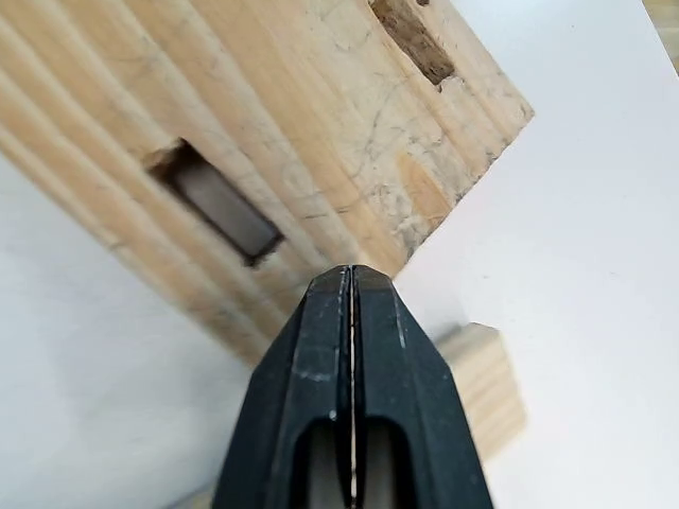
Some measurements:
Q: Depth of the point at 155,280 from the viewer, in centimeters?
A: 8.8 centimeters from the camera.
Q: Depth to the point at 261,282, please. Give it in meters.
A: Its depth is about 0.093 meters.
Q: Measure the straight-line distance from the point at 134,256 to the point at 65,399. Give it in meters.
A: Around 0.046 meters, point to point.
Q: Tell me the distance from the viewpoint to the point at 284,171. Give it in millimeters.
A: It's roughly 96 millimeters from the lens.
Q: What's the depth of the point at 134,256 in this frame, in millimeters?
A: Its depth is about 86 millimeters.
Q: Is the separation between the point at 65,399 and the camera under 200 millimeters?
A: yes
